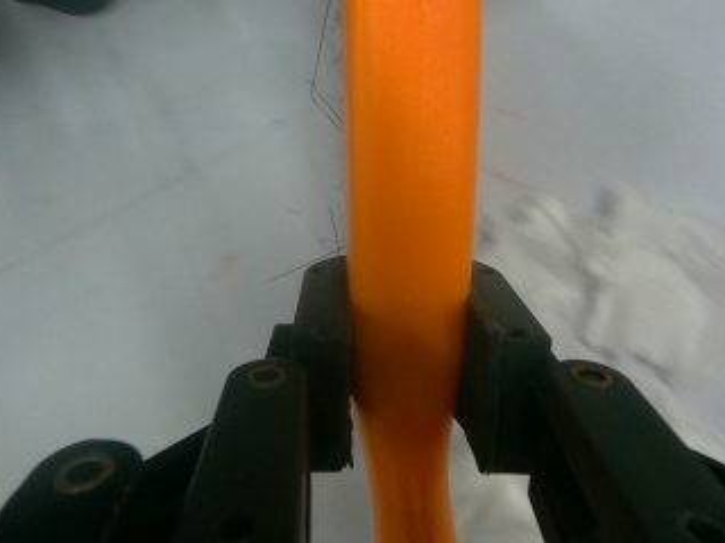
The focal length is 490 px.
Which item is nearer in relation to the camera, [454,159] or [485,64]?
[454,159]

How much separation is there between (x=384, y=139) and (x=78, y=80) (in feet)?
0.585

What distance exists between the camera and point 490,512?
140mm

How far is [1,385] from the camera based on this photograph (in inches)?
7.09

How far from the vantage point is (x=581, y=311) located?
0.150m

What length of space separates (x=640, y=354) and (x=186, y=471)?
132mm

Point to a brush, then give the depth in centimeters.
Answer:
(411, 170), 8.1 centimeters

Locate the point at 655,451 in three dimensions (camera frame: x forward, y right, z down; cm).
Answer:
(5.7, 3.4, 2.1)

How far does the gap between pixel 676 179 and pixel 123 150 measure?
0.195 metres

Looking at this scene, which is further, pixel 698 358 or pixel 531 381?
pixel 698 358

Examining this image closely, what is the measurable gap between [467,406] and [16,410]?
173 mm

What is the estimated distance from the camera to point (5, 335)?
0.184 meters

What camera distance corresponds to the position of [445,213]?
8.3 cm

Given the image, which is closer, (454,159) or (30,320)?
(454,159)

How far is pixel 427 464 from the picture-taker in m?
0.094

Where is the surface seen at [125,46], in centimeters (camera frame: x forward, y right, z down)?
(19.8, -9.7, -9.2)

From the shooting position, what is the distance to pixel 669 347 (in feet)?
0.472

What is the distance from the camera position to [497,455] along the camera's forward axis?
0.079 metres
